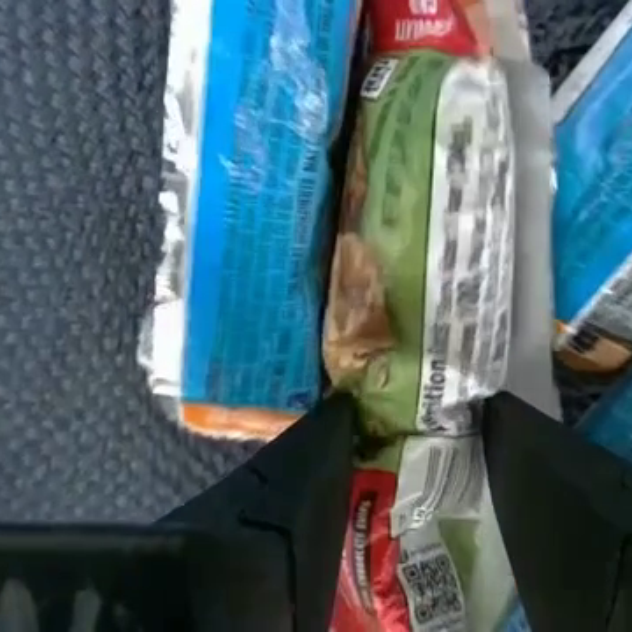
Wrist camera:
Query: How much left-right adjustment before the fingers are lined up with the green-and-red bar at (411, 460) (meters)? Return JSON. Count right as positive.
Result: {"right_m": -0.003}
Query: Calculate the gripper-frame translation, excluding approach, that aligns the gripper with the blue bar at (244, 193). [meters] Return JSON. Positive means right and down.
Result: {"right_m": -0.031, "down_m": -0.043}
